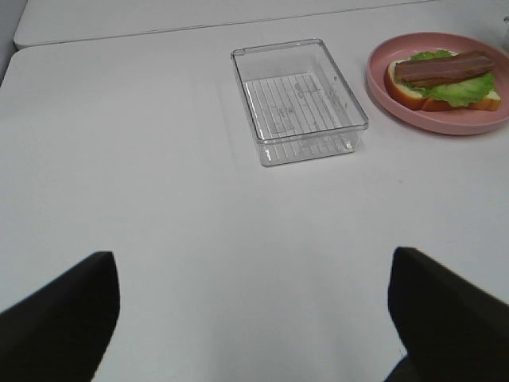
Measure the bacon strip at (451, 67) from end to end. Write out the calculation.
True size ≈ 12.8 cm
Endpoints: (395, 76), (493, 62)
Size in the image = sqrt((493 - 395)^2 + (76 - 62)^2) = 99 px
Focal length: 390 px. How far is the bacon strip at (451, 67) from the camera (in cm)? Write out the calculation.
Distance from the camera = focal length * true size / size in the image = 390 * 12.8 / 99 = 50.4 cm
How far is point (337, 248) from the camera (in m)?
0.402
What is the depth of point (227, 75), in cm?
59.7
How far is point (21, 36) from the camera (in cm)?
67.5
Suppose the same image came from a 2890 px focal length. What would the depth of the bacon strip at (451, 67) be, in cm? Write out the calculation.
Distance from the camera = focal length * true size / size in the image = 2890 * 12.8 / 99 = 373.7 cm
